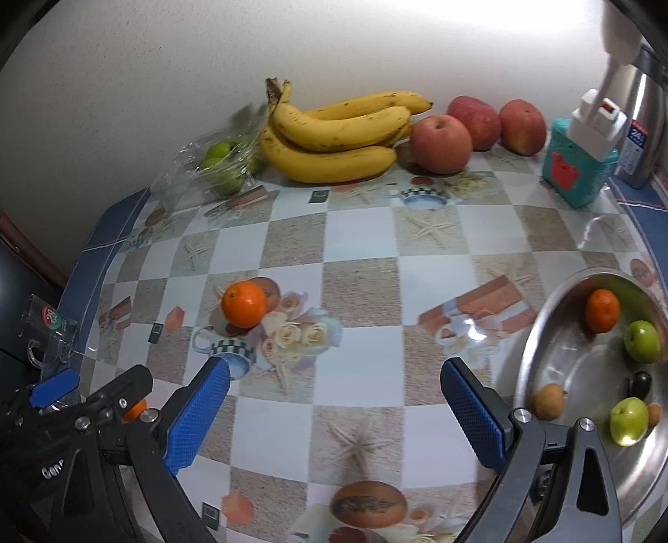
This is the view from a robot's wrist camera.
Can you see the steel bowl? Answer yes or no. yes
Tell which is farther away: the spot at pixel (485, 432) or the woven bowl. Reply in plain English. I don't see the woven bowl anywhere in the frame.
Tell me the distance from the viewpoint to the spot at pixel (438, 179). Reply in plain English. Close to 27.1 centimetres.
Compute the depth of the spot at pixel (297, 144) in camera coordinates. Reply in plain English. It's roughly 29.7 centimetres from the lens.
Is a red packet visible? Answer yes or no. no
